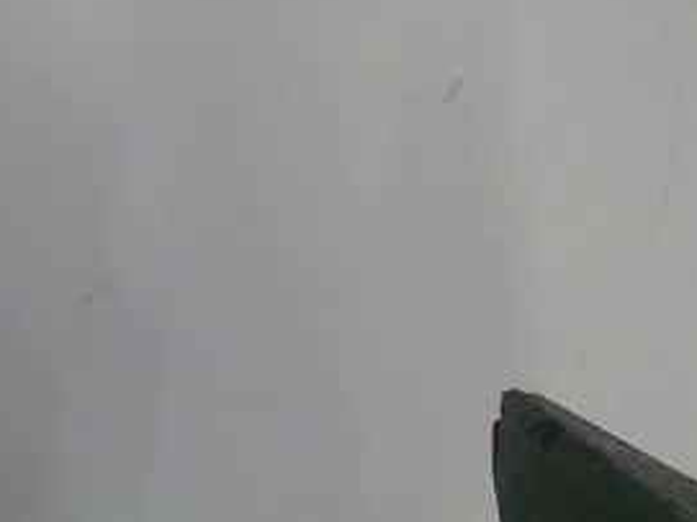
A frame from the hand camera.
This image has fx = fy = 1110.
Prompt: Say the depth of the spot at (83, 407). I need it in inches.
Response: 9.6 inches from the camera.

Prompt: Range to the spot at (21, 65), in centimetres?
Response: Approximately 29.8 centimetres.

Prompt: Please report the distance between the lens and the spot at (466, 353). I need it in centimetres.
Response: It's about 26.7 centimetres away.

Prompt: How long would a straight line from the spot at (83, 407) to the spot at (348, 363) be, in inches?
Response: Estimated: 2.5 inches.

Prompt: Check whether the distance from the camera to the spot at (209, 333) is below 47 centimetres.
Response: Yep.

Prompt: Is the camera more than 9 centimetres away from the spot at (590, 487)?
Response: Yep.

